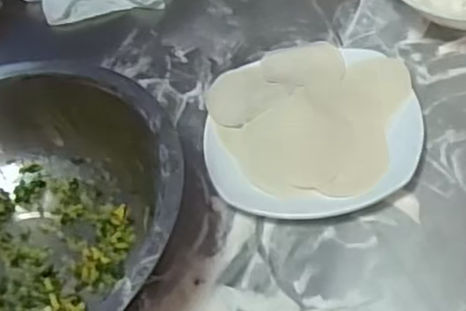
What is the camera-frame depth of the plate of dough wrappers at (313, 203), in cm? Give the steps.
Edge pixels: (217, 193), (415, 93)
True span parallel to the image plane: about 19.1 cm
Span in pixels = sqrt((415 - 217)^2 + (193 - 93)^2) = 222 px
Focal length: about 660 px
Depth = focal length * true span / span in pixels = 660 * 19.1 / 222 = 56.8 cm
